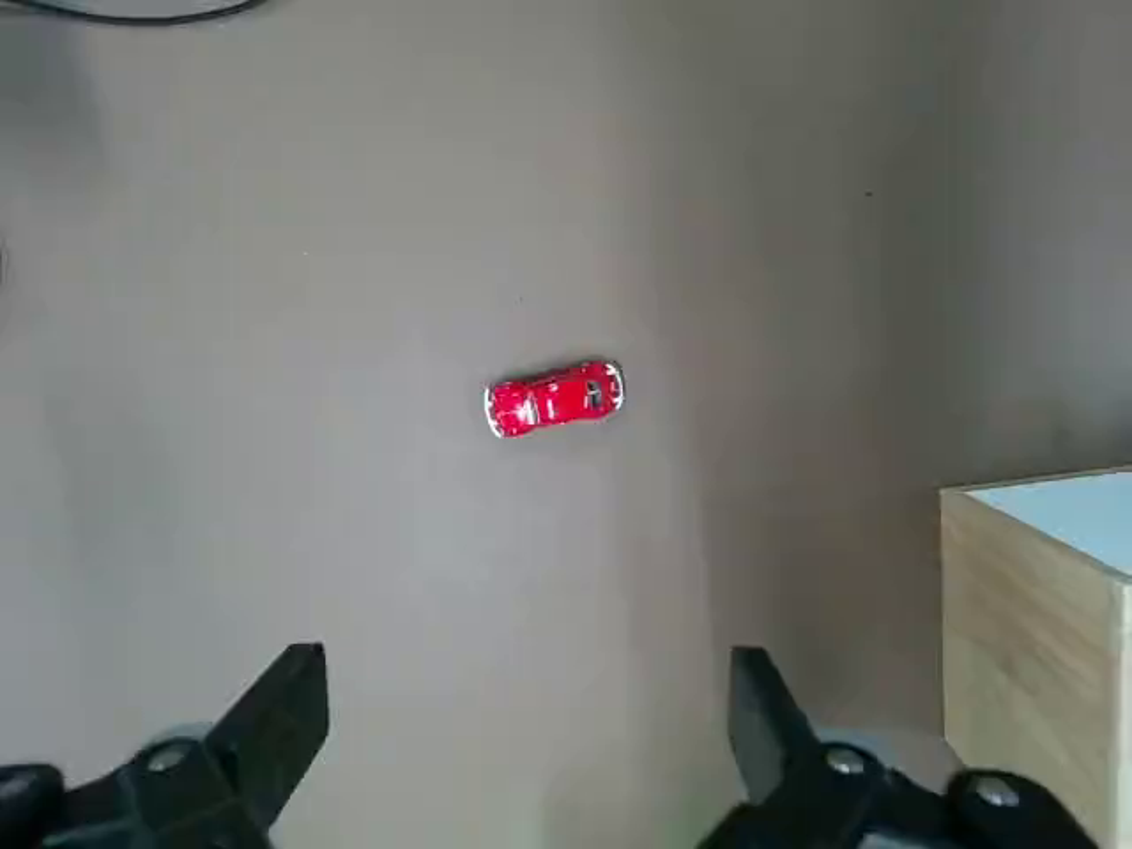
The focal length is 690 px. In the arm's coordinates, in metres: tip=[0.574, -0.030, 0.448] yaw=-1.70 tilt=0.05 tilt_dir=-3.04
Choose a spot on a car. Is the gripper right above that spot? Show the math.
Car: at (588, 390)
Going straight down, the gripper lands at: (561, 405)
Gap right in the picture ≈ 0.023 m
Gap up in the picture ≈ 0.013 m
Picture right, in the arm's axes = (cos(yaw), sin(yaw)) = (cos(-1.70), sin(-1.70)) = (-0.129, -0.992)
Picture up, in the arm's axes = (-sin(yaw), cos(yaw)) = (0.992, -0.129)
Move = gap right × picture right + gap up × picture up = 0.023 × (-0.129, -0.992) + 0.013 × (0.992, -0.129) = (0.010, -0.024) m
Target = tip + move = (0.574, -0.030) + (0.010, -0.024) = (0.584, -0.054) m
Distance to move = √(0.010² + (-0.024)²) = 0.026 m
Lined up (within 0.02 m)? 0.026 ≥ 0.02, so no
